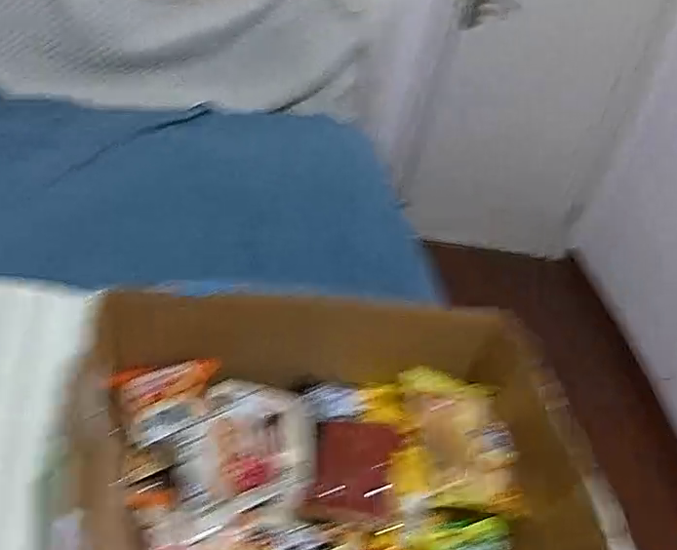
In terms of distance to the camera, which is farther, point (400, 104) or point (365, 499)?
point (400, 104)

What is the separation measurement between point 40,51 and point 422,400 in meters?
1.379

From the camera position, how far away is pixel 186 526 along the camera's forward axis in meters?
0.330

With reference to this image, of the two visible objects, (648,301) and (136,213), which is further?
(648,301)

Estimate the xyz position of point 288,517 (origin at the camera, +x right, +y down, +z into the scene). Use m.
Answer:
(-0.029, 0.155, 0.371)

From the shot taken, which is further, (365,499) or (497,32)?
(497,32)

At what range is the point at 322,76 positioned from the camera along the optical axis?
161.0cm

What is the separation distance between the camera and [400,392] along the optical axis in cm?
48.2

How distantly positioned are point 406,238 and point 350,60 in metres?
0.574

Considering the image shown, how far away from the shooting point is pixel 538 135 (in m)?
2.010

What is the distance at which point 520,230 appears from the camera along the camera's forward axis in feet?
7.538

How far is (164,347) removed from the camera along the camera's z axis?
1.419 ft

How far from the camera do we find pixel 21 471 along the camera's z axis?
1.188 ft

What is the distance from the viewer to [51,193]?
114.2 centimetres

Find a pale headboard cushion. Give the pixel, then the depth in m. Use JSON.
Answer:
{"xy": [109, 18], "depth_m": 1.376}

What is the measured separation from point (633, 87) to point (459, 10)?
2.445ft

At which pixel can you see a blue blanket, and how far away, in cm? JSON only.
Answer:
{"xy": [148, 203], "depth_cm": 119.0}

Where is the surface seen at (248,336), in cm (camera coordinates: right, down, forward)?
(-6.6, 4.5, 44.4)

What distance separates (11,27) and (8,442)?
1.328 m

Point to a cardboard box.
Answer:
[538,359]
